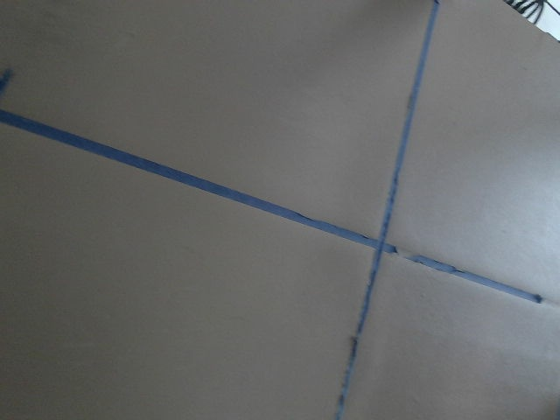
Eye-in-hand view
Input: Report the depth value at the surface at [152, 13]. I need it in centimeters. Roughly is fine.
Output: Close to 38 cm.
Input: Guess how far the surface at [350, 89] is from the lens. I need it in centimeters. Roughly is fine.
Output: 46 cm or so.
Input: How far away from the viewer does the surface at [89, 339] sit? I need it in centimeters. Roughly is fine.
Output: I'd say 34 cm.
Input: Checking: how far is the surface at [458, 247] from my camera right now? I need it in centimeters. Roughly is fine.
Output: Somewhere near 52 cm.
